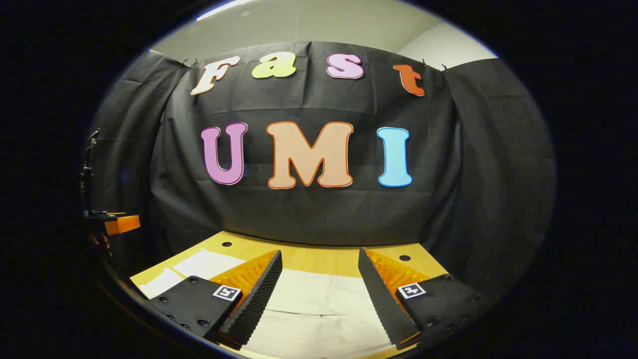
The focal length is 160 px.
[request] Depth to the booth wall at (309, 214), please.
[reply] 65.6cm
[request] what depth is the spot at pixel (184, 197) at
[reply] 59.6cm
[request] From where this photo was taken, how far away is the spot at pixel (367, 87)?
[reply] 56.5cm
